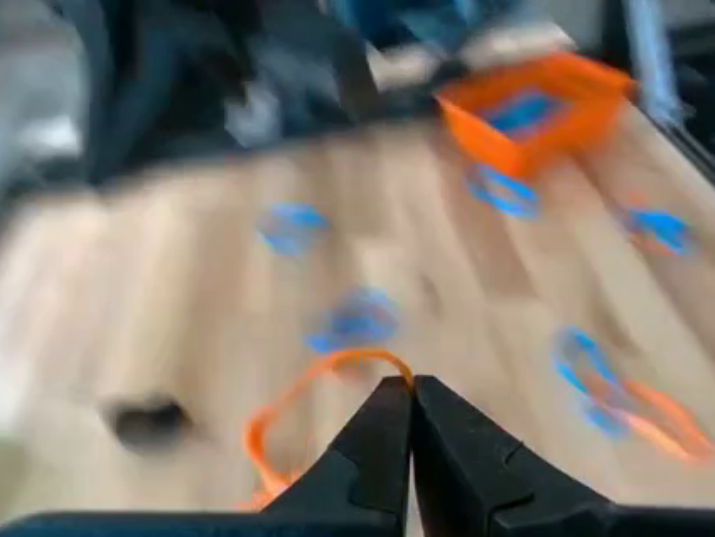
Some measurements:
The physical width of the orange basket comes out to 6.7 inches.
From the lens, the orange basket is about 21.6 inches away.
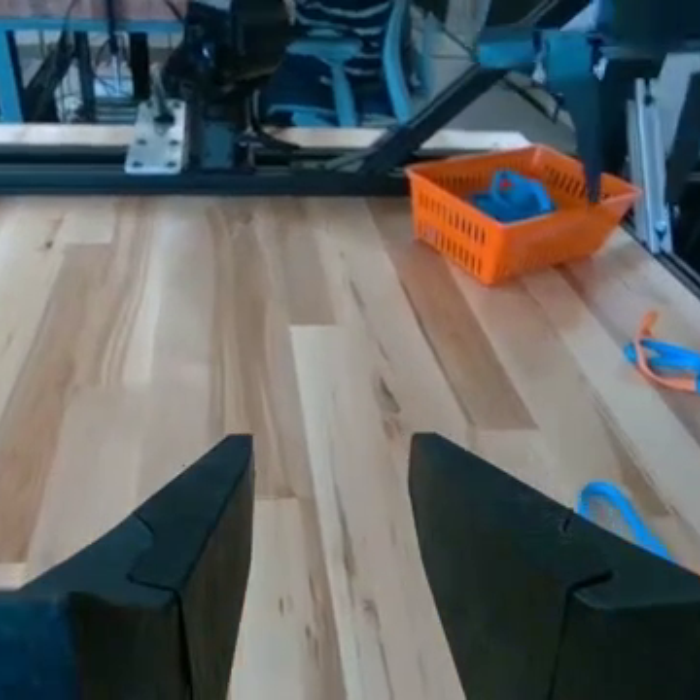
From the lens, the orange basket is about 17.5 inches away.
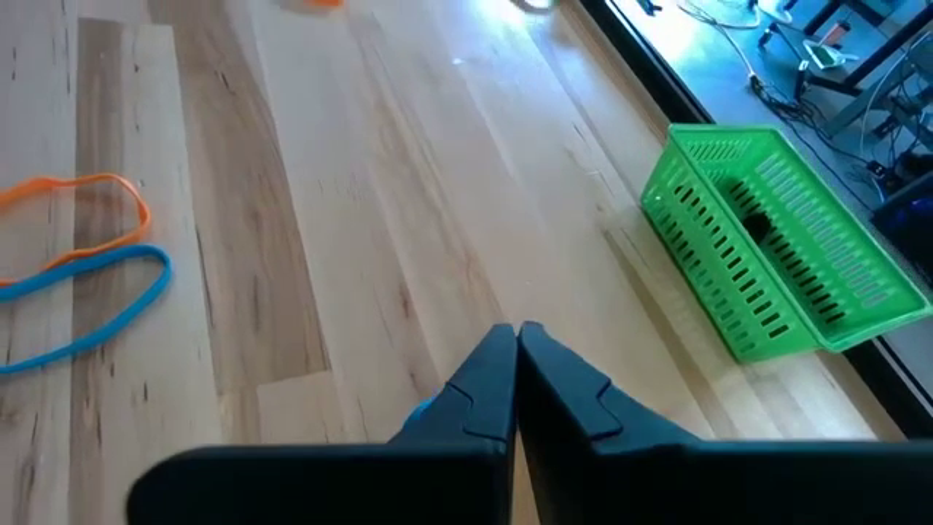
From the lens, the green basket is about 12.3 inches away.
